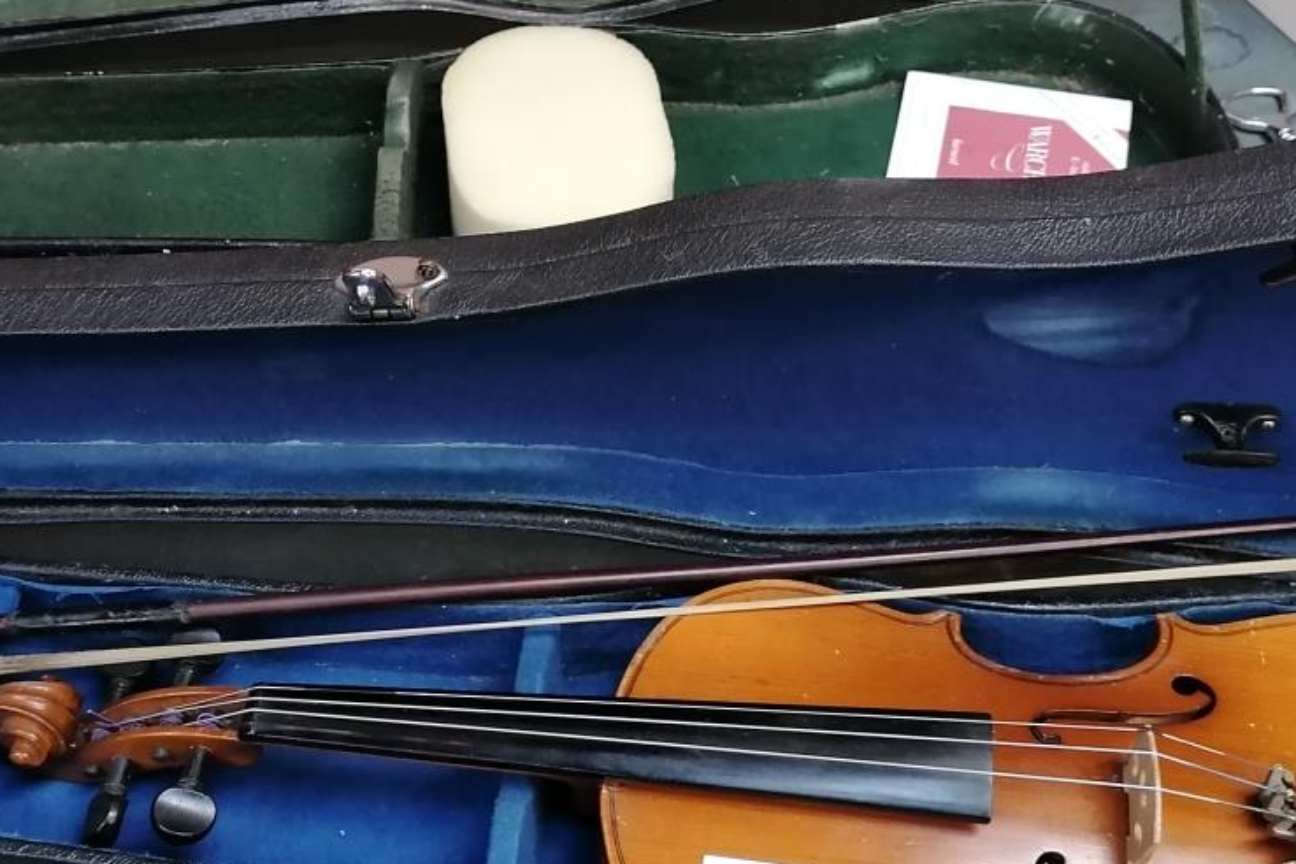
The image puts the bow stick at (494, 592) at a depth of 75.8 cm.
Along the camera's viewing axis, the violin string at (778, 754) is 68.4 cm out.
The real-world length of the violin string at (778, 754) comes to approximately 37.0 cm.
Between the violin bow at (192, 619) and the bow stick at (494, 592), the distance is 11.3 cm.
